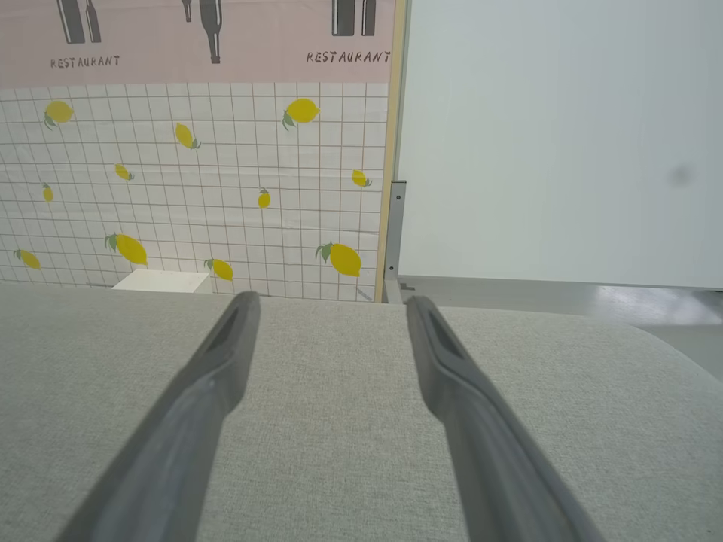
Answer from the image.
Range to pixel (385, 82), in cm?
The depth is 73.1 cm.
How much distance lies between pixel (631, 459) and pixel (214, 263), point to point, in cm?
Estimated: 86.1 cm.
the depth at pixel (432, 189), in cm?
I'd estimate 98.3 cm.
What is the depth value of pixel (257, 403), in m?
It's 0.280 m away.
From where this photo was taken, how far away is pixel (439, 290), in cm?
Maybe 112.0 cm.
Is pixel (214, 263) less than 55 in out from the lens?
Yes
